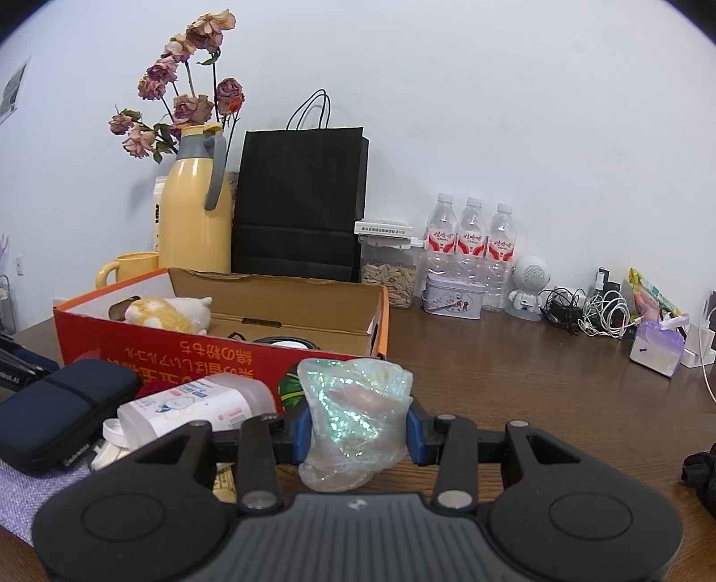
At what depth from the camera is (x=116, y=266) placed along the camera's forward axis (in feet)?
1.563

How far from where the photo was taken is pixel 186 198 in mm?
471

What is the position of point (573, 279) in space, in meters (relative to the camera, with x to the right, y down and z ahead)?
(0.499, -0.102, 0.651)

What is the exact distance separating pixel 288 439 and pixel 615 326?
0.747 metres

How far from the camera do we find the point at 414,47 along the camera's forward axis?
0.548 metres

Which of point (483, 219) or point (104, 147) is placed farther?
point (104, 147)

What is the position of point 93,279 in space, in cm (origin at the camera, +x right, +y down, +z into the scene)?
(-89.6, -14.7, 85.4)

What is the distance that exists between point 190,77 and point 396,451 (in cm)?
96.0

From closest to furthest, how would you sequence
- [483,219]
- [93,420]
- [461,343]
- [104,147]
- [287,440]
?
1. [287,440]
2. [93,420]
3. [461,343]
4. [483,219]
5. [104,147]

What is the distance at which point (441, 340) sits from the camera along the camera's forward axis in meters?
0.465

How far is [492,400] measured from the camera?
308mm

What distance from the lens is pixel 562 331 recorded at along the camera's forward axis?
1.861ft

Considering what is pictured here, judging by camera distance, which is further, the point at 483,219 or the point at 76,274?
the point at 76,274

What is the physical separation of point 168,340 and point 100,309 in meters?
0.177

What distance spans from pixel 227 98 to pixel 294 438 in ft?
2.061

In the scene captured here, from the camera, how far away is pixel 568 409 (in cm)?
29.3

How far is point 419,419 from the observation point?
0.108 meters

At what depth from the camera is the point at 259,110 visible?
0.641 m

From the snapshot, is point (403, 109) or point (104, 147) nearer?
point (403, 109)

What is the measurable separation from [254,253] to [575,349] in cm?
62.4

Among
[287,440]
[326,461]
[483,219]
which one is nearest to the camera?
[287,440]

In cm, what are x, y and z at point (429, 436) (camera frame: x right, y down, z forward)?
(2.2, 3.5, 9.8)

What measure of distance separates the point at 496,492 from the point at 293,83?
826 millimetres
